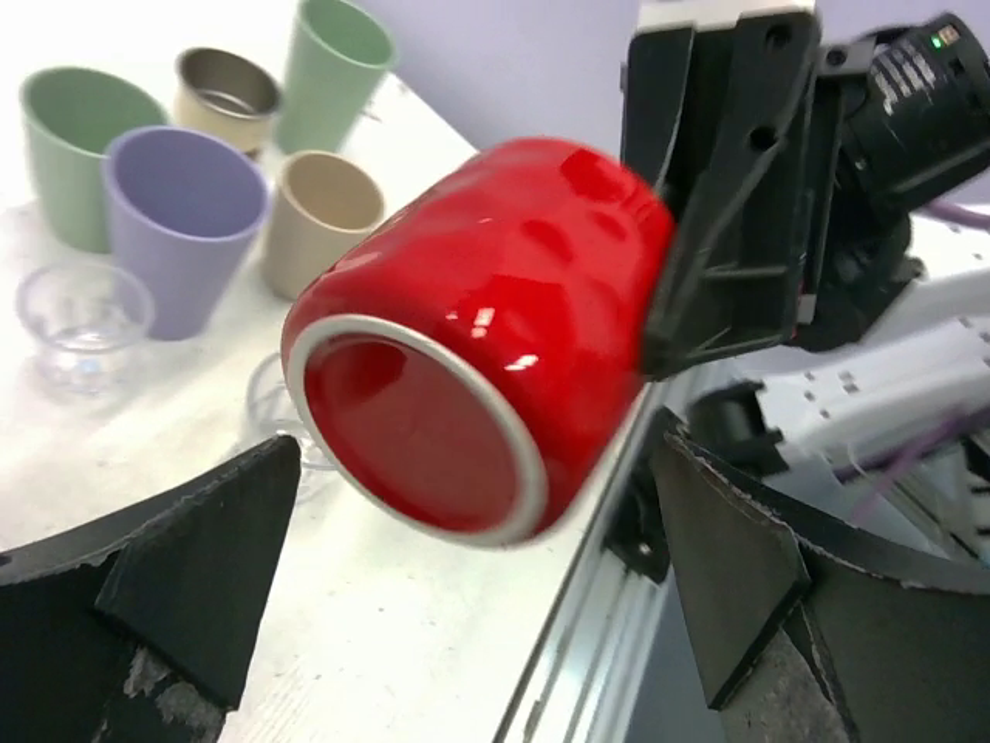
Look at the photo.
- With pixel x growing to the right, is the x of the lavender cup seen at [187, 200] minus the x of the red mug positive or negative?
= negative
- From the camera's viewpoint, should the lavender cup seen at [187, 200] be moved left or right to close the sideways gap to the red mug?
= right
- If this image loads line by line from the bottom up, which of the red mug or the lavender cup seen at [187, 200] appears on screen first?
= the red mug
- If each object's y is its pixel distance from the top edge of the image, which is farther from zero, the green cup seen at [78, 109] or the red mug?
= the red mug
